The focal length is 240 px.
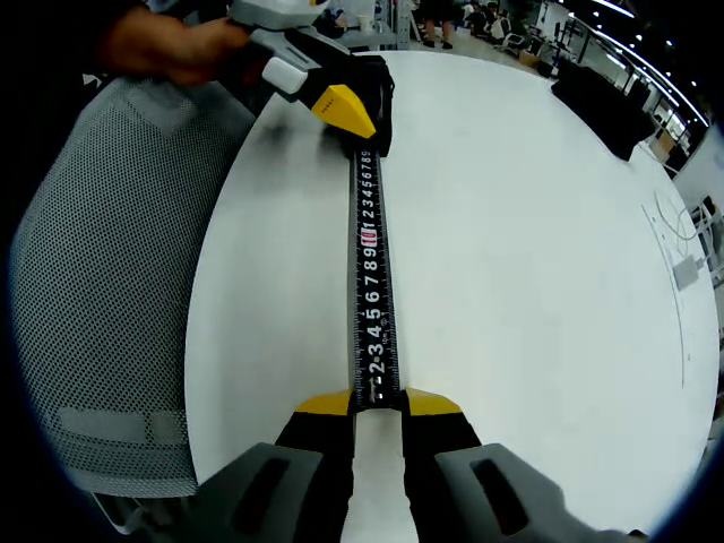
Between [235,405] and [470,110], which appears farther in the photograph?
[470,110]

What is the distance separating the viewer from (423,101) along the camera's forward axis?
239 millimetres

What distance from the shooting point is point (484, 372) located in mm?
128

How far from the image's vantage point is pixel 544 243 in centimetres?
15.9

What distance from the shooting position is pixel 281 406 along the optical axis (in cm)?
12.6

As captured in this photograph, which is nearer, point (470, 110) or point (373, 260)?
point (373, 260)

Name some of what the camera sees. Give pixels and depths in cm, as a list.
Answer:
- blade (373, 260): 14.1 cm

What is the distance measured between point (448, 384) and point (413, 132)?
22.6 cm

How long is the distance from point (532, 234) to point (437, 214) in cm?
8.3

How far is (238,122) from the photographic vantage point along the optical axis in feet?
0.77

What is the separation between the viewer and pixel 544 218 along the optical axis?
0.17m

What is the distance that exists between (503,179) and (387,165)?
0.11 m

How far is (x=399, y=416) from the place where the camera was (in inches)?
4.78

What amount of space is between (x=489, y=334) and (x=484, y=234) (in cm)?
7.3

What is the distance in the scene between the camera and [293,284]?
15.5cm

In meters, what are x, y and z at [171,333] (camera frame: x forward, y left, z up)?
(0.150, 0.173, -0.048)

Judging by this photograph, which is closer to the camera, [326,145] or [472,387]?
[472,387]

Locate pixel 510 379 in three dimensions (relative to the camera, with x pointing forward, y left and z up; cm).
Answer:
(12.5, -8.8, -6.5)
